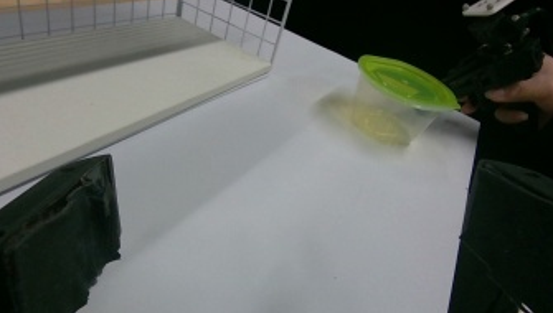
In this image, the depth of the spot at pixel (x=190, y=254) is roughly 20.8 cm.
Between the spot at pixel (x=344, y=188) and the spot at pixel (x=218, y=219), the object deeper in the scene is the spot at pixel (x=344, y=188).
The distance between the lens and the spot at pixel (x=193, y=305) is 18.5 cm.
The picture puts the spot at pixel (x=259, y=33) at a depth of 55.3 cm.
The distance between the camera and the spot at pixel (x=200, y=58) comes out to 38.8 cm.
